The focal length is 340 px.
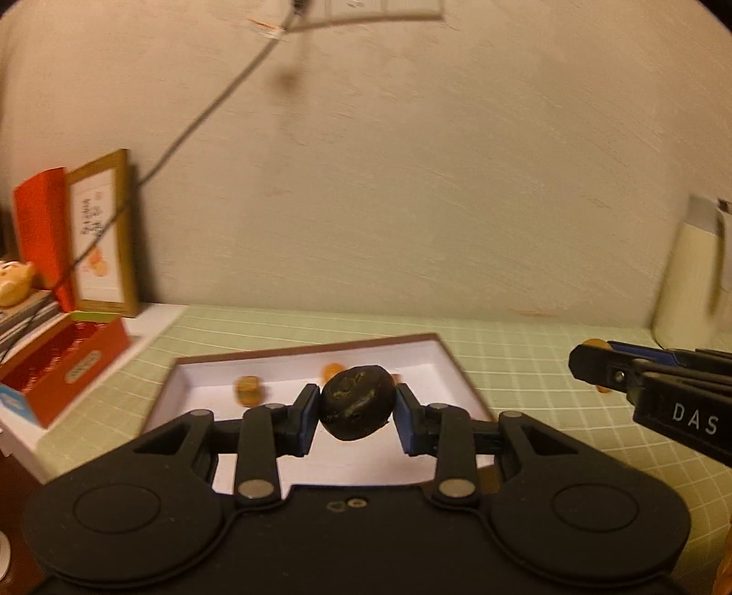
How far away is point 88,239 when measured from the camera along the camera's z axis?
1.876ft

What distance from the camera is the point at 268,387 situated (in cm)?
39.2

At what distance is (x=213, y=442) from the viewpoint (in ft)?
0.285

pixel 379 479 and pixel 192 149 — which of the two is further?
pixel 192 149

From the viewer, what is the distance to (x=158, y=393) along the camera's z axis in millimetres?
317

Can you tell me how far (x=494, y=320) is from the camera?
546 millimetres

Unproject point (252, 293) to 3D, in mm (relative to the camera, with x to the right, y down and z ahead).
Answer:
(-199, -31, 613)

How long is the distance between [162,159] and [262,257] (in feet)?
0.963

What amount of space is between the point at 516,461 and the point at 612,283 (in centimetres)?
57.5

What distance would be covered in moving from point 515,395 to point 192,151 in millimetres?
640

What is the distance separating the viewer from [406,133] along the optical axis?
451 millimetres

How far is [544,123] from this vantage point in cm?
39.8

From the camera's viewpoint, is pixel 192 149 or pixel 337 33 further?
pixel 192 149

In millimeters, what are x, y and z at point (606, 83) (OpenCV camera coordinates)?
(391, -358, 334)

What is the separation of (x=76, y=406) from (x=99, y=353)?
0.331ft

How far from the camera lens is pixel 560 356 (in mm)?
418

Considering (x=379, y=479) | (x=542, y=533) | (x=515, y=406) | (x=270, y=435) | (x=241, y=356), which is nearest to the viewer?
(x=542, y=533)

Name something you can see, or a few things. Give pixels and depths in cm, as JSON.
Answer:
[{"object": "shallow white-lined cardboard tray", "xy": [425, 352], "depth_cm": 41.5}]
